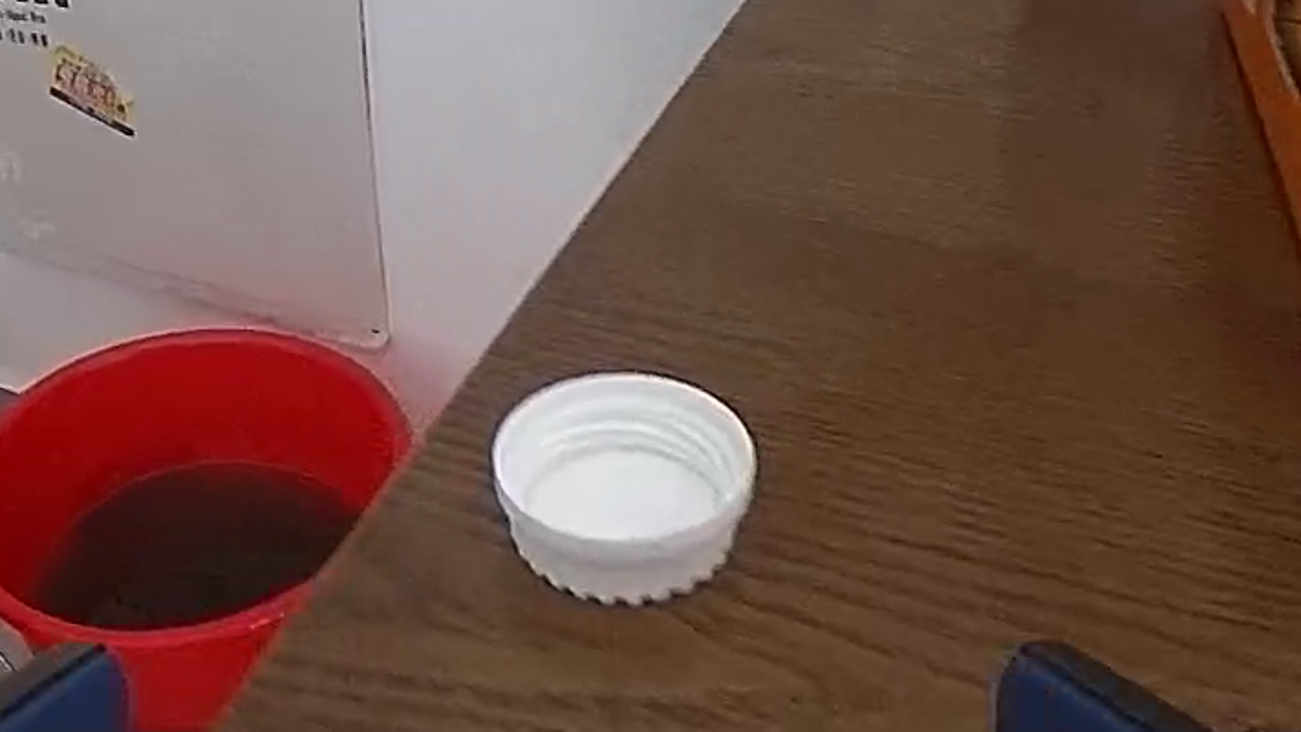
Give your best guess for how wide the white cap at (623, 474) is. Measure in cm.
Around 4.0cm
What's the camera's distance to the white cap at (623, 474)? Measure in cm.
Around 21.6cm
